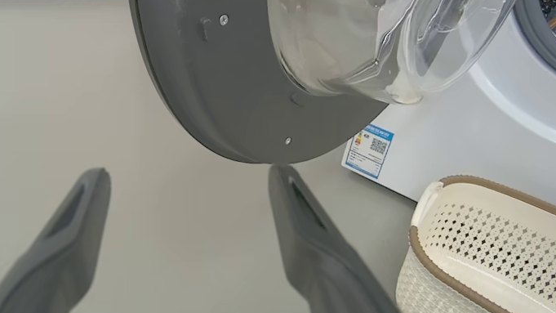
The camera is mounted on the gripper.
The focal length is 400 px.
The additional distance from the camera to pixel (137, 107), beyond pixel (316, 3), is 631 millimeters.
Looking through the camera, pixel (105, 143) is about 796 millimeters away.
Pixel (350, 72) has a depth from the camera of 318 millimeters.
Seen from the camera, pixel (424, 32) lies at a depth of 319 millimeters.
